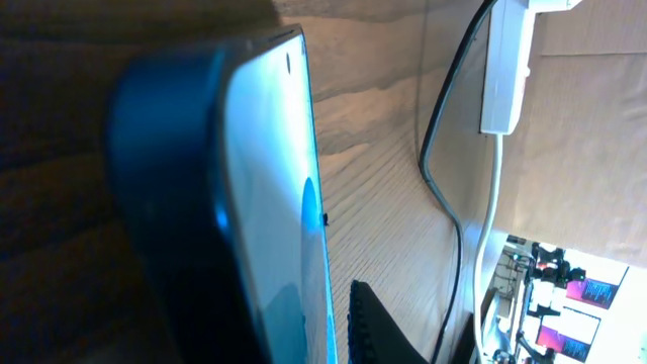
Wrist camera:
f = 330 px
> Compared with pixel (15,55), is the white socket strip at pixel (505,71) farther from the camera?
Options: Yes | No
Yes
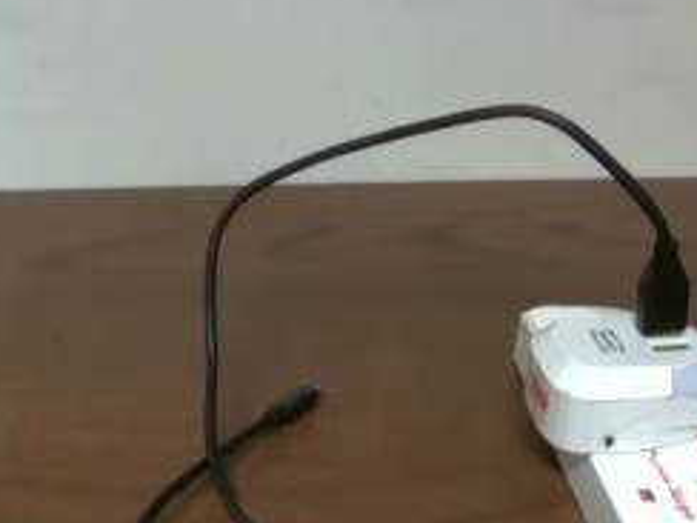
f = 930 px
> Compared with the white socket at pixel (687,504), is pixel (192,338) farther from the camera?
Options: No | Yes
Yes
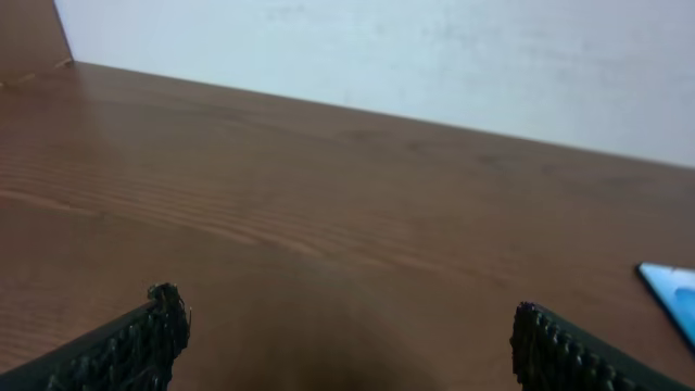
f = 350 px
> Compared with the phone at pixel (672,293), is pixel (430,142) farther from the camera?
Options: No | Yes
Yes
